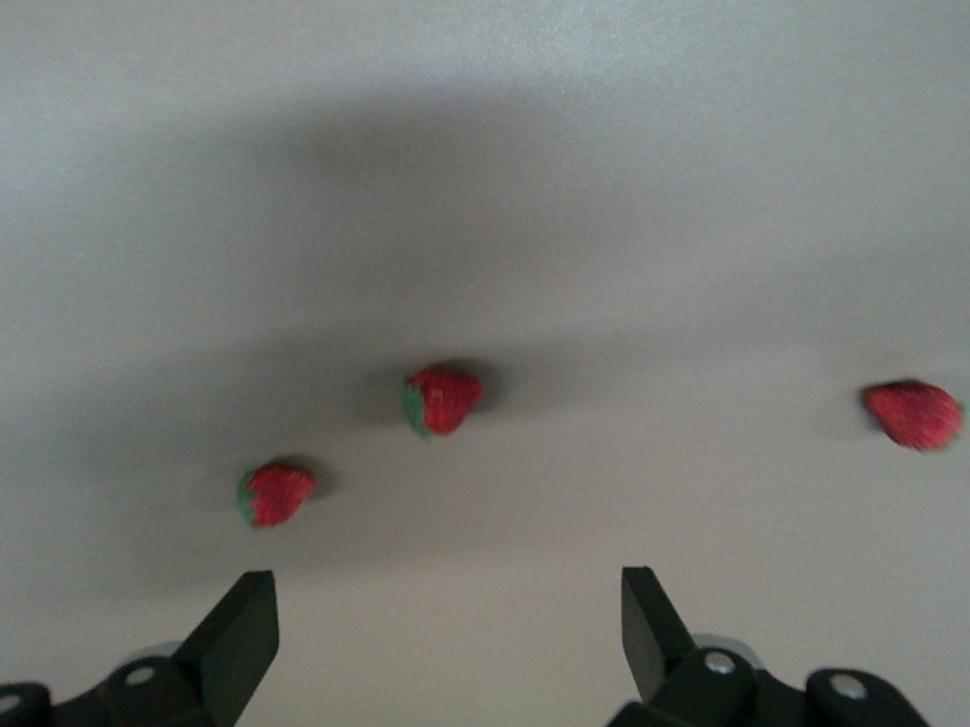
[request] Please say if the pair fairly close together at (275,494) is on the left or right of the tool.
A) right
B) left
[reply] B
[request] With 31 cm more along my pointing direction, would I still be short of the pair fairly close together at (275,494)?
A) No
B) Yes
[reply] A
